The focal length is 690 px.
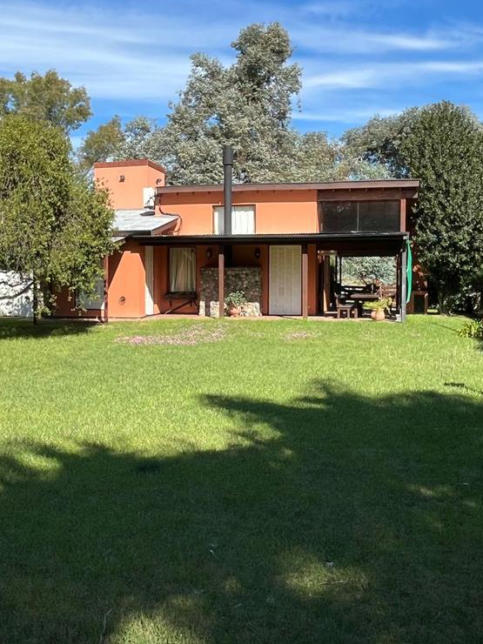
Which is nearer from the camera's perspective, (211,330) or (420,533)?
(420,533)

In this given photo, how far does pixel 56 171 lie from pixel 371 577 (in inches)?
543

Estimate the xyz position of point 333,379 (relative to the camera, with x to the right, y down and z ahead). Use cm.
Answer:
(144, 89, 1092)

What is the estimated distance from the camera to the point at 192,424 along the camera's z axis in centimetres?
755

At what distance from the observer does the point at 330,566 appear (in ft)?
13.2

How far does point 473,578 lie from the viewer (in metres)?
3.91

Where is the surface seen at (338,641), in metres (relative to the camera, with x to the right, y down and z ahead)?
(0.45, 1.47, 3.22)

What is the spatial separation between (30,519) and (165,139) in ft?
116

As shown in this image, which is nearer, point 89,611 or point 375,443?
point 89,611

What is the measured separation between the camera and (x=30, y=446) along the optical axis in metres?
6.56

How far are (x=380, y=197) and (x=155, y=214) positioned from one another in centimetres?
755

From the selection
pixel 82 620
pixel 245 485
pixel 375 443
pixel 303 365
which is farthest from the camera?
pixel 303 365

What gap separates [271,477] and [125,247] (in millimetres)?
16928

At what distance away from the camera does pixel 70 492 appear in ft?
17.2

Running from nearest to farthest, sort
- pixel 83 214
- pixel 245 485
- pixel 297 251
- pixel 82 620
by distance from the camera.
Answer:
pixel 82 620
pixel 245 485
pixel 83 214
pixel 297 251

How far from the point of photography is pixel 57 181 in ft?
51.7

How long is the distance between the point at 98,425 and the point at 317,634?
4.62 metres

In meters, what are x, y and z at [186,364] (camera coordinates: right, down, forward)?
(-0.98, 0.75, 12.25)

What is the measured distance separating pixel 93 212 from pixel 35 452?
11.3 metres

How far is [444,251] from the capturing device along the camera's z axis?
23.6 metres

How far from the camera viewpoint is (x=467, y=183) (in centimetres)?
2358

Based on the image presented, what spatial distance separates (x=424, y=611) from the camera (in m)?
3.52

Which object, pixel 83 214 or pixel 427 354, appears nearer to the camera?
pixel 427 354
